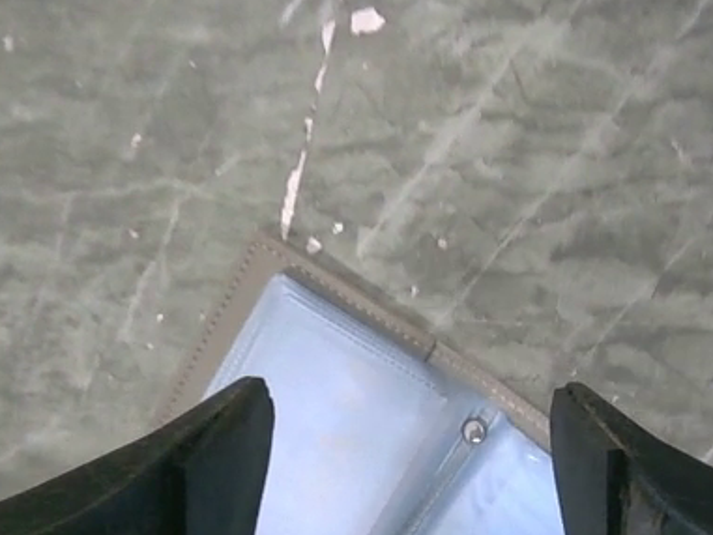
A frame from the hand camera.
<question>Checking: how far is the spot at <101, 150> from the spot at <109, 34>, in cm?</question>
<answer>Around 3.2 centimetres.</answer>
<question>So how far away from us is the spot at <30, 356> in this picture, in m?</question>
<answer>Around 0.236 metres.</answer>
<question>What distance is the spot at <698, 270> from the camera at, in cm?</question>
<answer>Around 17.6 centimetres.</answer>
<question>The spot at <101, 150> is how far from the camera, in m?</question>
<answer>Around 0.220 metres.</answer>
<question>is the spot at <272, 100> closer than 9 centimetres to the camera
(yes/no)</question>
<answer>No.</answer>
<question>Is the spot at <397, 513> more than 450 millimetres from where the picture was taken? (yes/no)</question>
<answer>No.</answer>
